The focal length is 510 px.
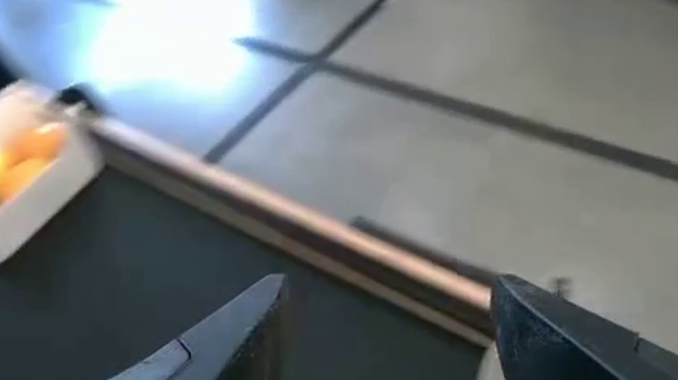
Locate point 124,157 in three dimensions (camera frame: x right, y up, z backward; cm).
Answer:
(-28.2, 4.2, -68.1)

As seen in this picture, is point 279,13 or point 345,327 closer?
point 345,327

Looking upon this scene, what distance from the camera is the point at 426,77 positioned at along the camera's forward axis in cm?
214.5

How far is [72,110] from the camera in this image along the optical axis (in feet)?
2.31

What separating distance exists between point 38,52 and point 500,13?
2530mm

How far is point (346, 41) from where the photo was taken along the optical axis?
2.44m

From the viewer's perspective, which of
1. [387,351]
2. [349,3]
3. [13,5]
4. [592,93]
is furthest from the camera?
[13,5]

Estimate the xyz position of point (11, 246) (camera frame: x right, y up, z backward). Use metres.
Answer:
(-0.393, -0.068, -0.617)

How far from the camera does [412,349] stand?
436mm

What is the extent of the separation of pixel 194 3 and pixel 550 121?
7.007ft

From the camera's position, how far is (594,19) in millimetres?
2177

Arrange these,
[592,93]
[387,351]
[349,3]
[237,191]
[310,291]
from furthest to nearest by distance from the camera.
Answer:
[349,3] → [592,93] → [237,191] → [310,291] → [387,351]

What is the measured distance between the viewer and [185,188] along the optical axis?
61.8 centimetres

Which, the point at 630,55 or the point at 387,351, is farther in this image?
the point at 630,55

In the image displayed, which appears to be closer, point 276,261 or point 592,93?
point 276,261

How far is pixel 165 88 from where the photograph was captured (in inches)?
96.98

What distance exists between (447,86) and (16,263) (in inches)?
69.35

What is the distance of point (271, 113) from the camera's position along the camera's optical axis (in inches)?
85.88

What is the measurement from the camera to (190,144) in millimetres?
2137

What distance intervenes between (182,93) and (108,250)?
6.405ft

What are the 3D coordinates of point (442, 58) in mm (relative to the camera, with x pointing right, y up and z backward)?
(449, 566, -2212)

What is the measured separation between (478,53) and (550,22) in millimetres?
369

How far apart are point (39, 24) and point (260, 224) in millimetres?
3359
